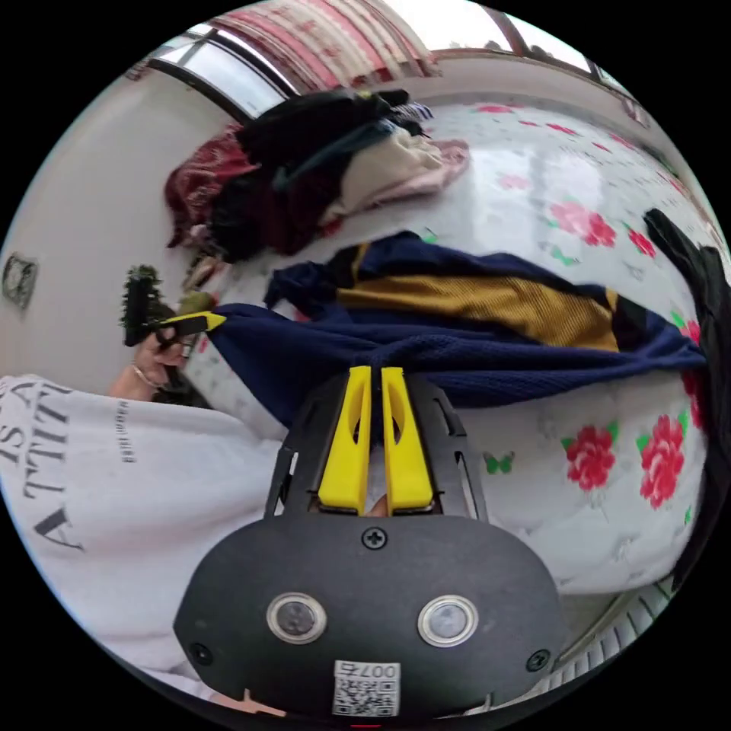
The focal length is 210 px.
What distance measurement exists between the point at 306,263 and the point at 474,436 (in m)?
0.538

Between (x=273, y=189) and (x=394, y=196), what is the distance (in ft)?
1.346

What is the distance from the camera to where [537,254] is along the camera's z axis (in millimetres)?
297

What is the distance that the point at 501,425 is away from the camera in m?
0.267

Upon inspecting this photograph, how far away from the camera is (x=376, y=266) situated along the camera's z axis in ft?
1.358

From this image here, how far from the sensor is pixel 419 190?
1.387 feet

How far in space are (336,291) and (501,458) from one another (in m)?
0.446

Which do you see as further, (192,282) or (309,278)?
(192,282)

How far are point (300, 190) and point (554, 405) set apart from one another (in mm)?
801

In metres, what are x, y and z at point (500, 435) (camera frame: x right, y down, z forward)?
(0.190, 0.092, 0.264)

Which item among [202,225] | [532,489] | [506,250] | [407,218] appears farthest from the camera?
[202,225]

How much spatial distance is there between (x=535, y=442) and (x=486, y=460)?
3.09 inches

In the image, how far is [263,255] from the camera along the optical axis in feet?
2.522

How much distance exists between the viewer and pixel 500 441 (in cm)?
26.1

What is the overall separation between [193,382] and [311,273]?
0.775m

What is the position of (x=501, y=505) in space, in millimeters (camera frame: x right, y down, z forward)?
(188, 189, 231)

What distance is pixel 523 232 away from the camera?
0.317m

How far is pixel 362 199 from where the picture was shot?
19.71 inches

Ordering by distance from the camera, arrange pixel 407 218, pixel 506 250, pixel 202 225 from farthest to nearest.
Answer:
pixel 202 225, pixel 407 218, pixel 506 250

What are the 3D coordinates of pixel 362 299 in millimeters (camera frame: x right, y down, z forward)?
(-10, -141, 404)

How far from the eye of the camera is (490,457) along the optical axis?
10.26 inches

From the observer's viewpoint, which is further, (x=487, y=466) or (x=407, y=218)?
(x=407, y=218)

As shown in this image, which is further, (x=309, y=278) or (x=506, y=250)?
(x=309, y=278)
